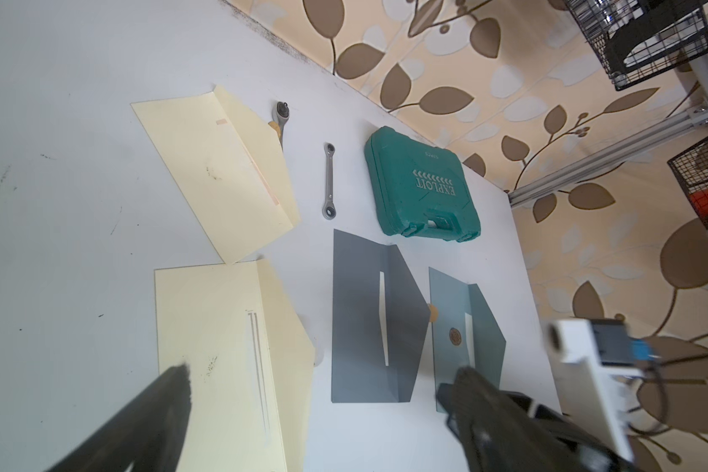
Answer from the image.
What's the spacing between the jaw tips and the spanner at pixel (330, 211) (millimeters)? Tell me briefly.
=> Close to 362 mm.
How much space is there between your fingertips and the cream envelope at pixel (218, 146) (millimeters)? Tell me briefly.
=> Close to 359 mm.
